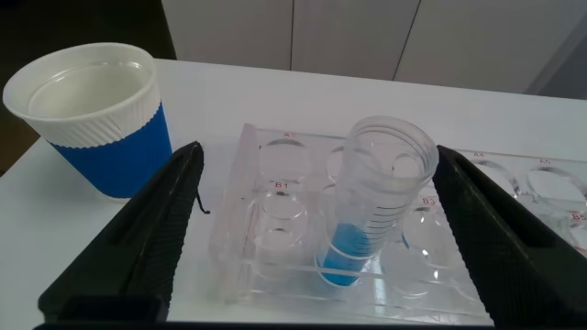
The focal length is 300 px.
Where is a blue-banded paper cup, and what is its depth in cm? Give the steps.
Location: (83, 94)
Endpoints: (60, 151), (147, 53)
Span in pixels = sqrt((147 - 60)^2 + (151 - 53)^2) = 131 px
Physical span ≈ 7.7 cm
Distance = focal length * physical span / span in pixels = 300 * 7.7 / 131 = 17.6 cm
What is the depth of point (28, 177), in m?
0.229
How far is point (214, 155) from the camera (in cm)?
24.9
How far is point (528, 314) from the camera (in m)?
0.067
